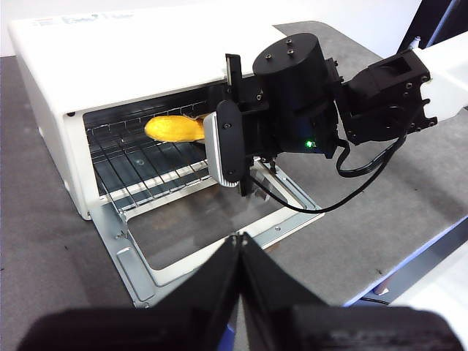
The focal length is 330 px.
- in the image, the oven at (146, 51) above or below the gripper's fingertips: above
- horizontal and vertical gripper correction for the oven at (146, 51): 11.4 cm to the left, 7.1 cm up
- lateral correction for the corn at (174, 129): 7.4 cm to the left
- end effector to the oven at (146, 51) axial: 32.9 cm
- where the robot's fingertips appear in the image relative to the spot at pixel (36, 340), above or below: above
